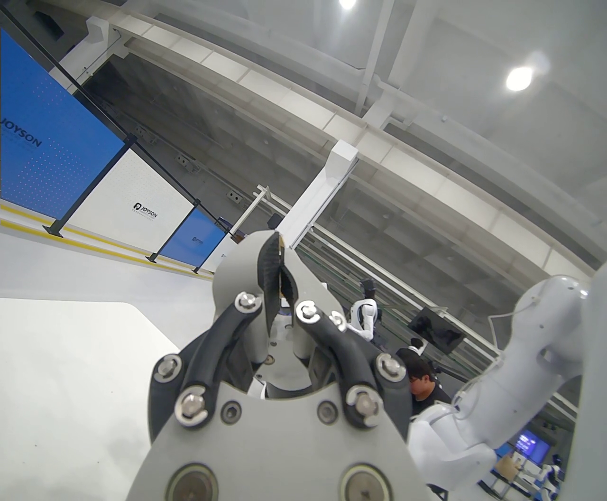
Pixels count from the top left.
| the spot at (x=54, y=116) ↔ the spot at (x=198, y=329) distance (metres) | 2.17 |
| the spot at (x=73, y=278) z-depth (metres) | 1.62 |
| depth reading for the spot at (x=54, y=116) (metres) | 1.45 |
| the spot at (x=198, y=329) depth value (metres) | 2.45 |
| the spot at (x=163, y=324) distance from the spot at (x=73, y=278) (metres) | 0.79 |
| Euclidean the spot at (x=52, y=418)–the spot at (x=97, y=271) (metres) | 2.23 |
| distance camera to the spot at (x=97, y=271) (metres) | 1.97 |
